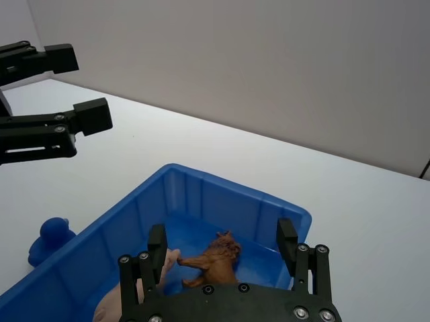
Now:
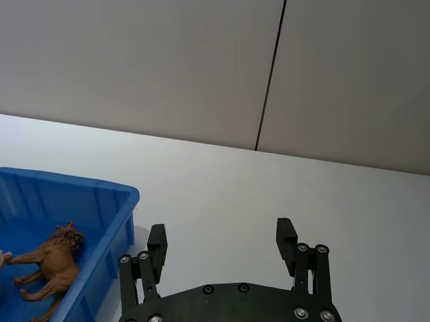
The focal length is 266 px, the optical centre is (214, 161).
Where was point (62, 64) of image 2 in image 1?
[217, 63]
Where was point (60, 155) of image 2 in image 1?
[206, 153]
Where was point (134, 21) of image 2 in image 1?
[302, 20]
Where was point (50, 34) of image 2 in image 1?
[213, 35]
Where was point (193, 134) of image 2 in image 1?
[342, 148]
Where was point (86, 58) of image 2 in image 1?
[242, 59]
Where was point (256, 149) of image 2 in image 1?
[421, 176]
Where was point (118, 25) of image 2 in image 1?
[284, 24]
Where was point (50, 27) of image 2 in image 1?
[215, 27]
